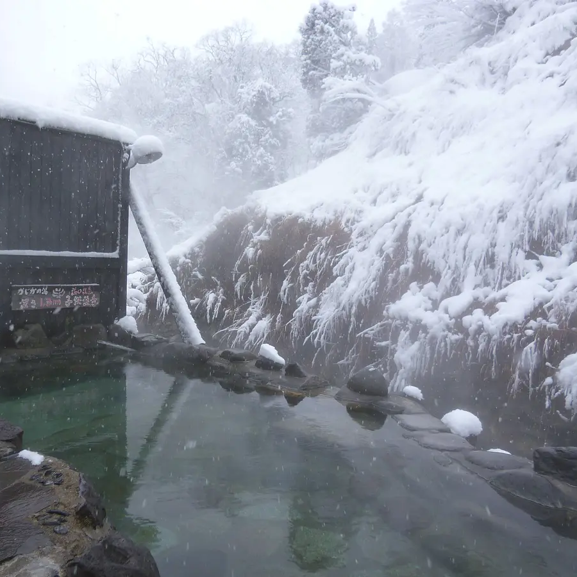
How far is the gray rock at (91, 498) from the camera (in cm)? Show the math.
Endpoints: (79, 474), (99, 526)
True size ≈ 27.7 cm
Size in the image = √((99 - 79)² + (526 - 474)²) = 56 px
Focal length ≈ 470 px
Distance = focal length × true size / size in the image = 470 × 27.7 / 56 = 232.5 cm
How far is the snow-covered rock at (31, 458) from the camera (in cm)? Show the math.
Endpoints: (20, 451), (41, 463)
True size ≈ 14.9 cm
Size in the image = √((41 - 20)² + (463 - 451)²) = 24 px
Distance = focal length × true size / size in the image = 470 × 14.9 / 24 = 291.8 cm
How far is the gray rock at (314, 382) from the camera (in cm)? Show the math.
Endpoints: (300, 386), (329, 384)
True size ≈ 38.2 cm
Size in the image = √((329 - 300)² + (386 - 384)²) = 29 px
Distance = focal length × true size / size in the image = 470 × 38.2 / 29 = 619.1 cm
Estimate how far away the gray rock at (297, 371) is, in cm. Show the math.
Endpoints: (284, 371), (306, 375)
True size ≈ 30.5 cm
Size in the image = √((306 - 284)² + (375 - 371)²) = 22 px
Distance = focal length × true size / size in the image = 470 × 30.5 / 22 = 651.6 cm
